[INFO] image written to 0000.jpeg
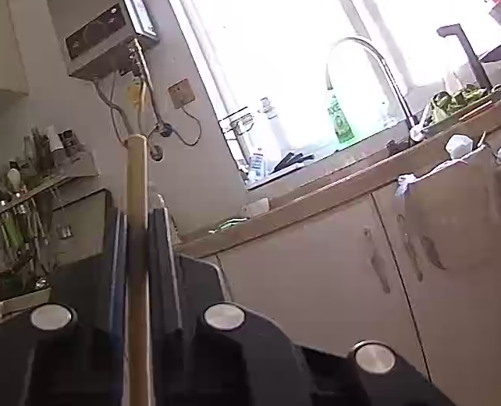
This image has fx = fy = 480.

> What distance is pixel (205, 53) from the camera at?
About 1.72 metres
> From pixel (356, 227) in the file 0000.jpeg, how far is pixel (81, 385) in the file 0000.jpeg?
About 0.94 metres
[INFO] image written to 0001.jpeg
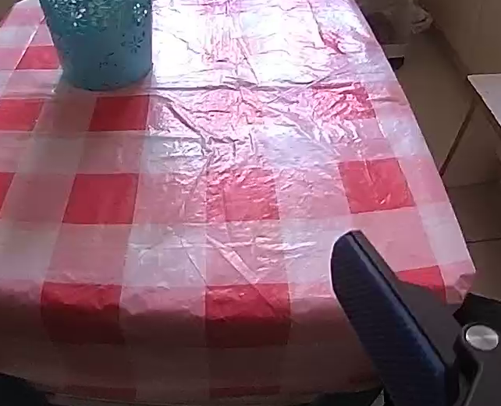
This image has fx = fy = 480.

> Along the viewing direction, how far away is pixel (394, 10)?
About 1.17 metres
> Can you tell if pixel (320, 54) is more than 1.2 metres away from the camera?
No
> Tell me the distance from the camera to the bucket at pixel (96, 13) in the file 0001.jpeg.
About 0.40 metres
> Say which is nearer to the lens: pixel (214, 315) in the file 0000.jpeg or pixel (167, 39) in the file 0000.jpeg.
Pixel (214, 315) in the file 0000.jpeg
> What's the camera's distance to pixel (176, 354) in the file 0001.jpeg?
About 0.33 metres
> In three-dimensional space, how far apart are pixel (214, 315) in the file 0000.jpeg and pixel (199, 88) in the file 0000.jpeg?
About 1.66 metres
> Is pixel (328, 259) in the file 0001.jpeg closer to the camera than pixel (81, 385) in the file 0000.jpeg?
No
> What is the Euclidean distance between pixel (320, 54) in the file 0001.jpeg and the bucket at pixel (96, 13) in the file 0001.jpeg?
About 0.25 metres
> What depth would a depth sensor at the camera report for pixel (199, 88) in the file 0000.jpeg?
About 1.68 metres
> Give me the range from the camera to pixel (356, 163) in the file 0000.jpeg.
About 1.52 metres
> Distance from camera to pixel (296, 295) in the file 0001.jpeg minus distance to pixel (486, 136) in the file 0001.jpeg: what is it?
About -0.55 metres
